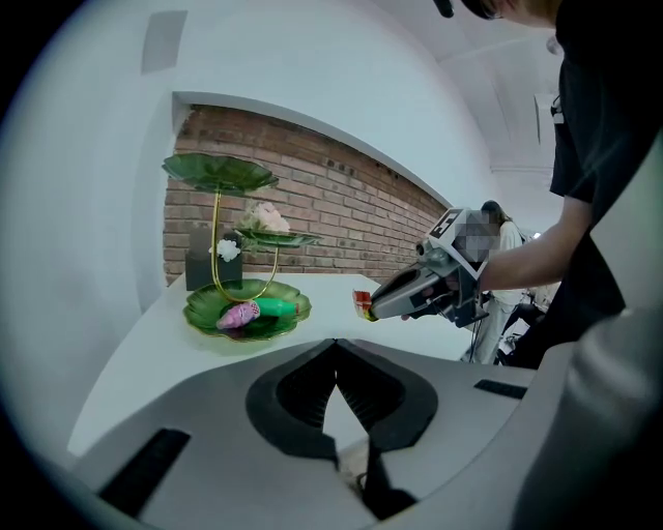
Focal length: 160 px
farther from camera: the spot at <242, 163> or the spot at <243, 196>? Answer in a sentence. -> Of the two, the spot at <242, 163> and the spot at <243, 196>, the farther is the spot at <243, 196>.
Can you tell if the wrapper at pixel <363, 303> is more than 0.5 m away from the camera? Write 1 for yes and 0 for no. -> 0
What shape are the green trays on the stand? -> Like leaves, with wavy edges
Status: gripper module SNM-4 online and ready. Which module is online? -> SNM-4
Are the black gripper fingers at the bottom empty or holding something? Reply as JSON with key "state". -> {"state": "empty"}
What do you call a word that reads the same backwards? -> A word that reads the same backwards is called a palindrome.
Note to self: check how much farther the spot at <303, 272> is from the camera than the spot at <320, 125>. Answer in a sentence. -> The depth of the spot at <303, 272> exceeds that of the spot at <320, 125> by 0.261 m.
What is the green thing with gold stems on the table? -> It is a tiered tray stand.
